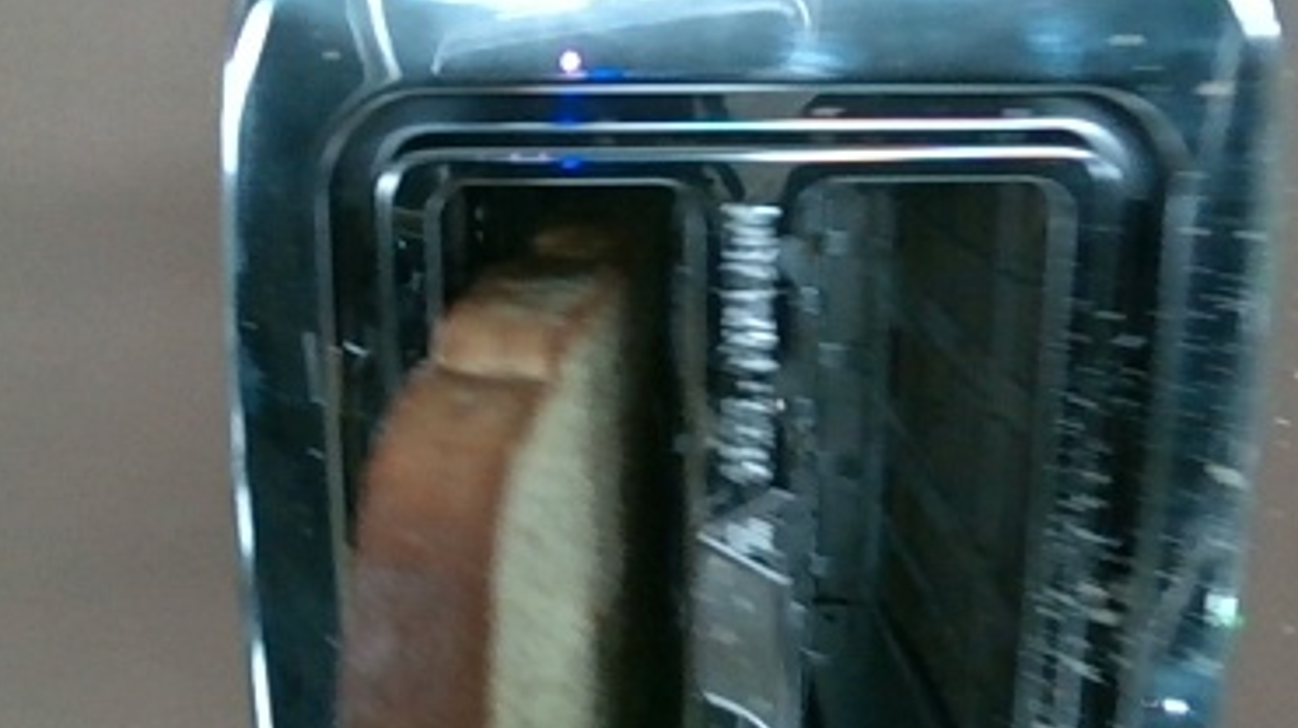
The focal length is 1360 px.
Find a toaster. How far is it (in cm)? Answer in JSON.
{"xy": [900, 40], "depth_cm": 17.8}
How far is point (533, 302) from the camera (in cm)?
19.2
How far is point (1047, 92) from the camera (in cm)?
18.0
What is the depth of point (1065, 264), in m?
0.189
